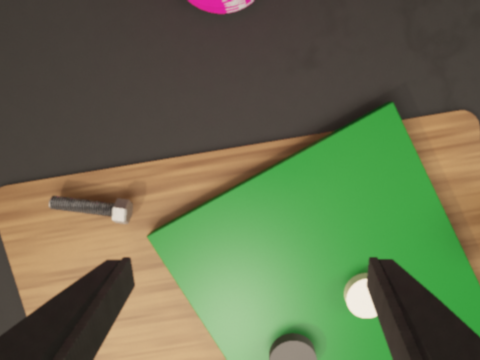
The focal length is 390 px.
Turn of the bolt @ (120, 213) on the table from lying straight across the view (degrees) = 7
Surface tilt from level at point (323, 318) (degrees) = 0
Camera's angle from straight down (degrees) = 12
